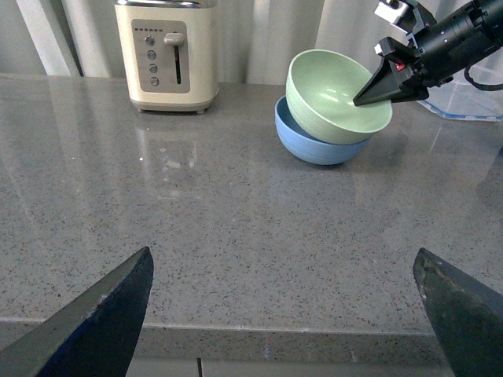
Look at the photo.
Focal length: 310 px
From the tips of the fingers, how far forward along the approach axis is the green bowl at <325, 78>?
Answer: Something like 402 millimeters.
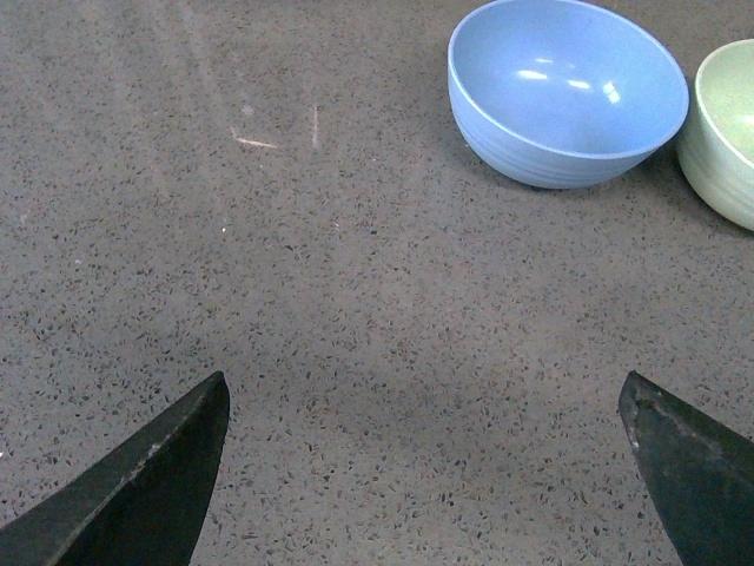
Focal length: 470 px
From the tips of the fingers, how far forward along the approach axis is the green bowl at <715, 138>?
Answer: Something like 176 millimeters.
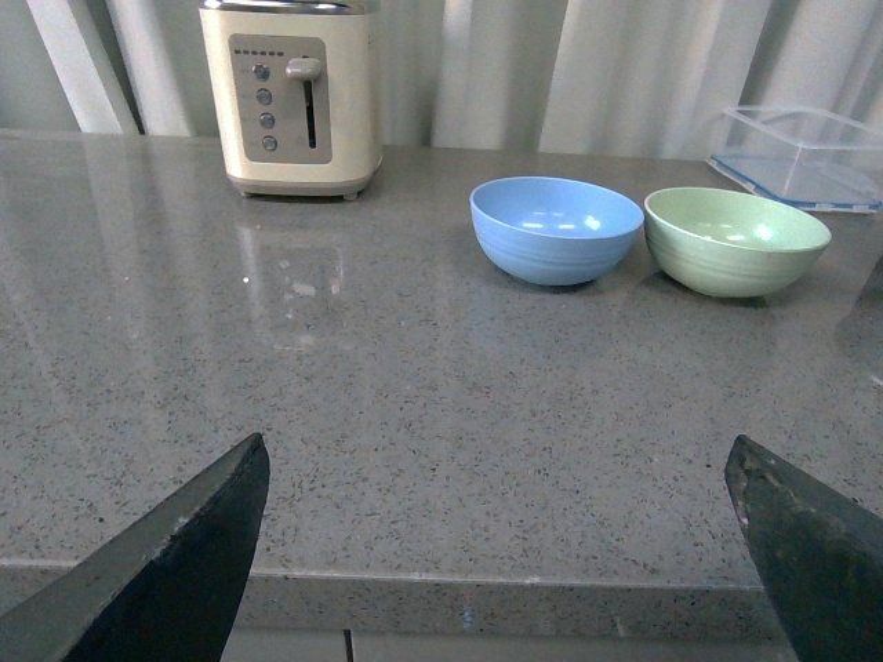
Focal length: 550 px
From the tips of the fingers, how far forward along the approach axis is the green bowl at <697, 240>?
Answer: Something like 296 millimeters.
